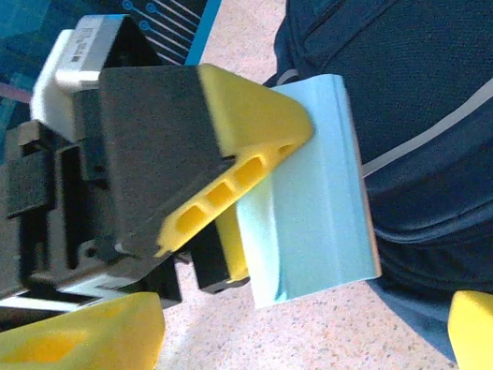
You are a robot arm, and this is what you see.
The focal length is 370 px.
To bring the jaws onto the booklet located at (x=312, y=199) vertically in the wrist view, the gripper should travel 1 cm up.
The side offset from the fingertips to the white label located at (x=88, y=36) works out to 10 cm left.
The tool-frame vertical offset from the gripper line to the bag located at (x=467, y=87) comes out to 3 cm up.
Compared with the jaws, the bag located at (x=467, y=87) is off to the right.
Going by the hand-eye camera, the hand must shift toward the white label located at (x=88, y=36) up.
